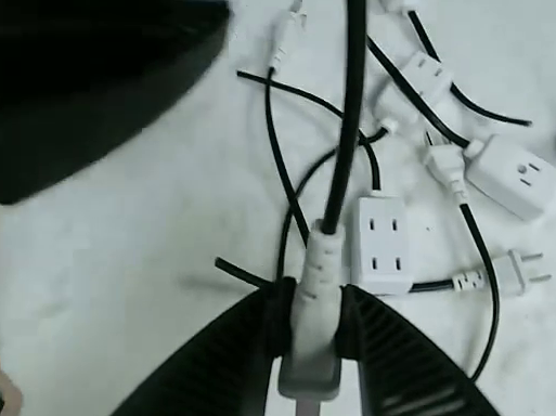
### How wide do my fingers need to spread to hold the single outlet socket at x=517, y=179? I need it in cm. A rough figure will do. Number only.
5

### The pale plug at x=309, y=346 or the loose two-prong plug at x=512, y=270: which one is farther away from the camera?
loose two-prong plug

### Next, the distance between the single outlet socket at x=517, y=179 and the loose two-prong plug at x=512, y=270. I need it in cm. A rough figure will do. Number only.
5

### Need depth of the single outlet socket at x=517, y=179 from the camera. I need it in cm. A rough figure will do. Number only.
27

### What is the direct line distance between the white double outlet block at x=382, y=244 and the pale plug at x=309, y=346? I need it in cm. A rough figure will do. Number only.
13

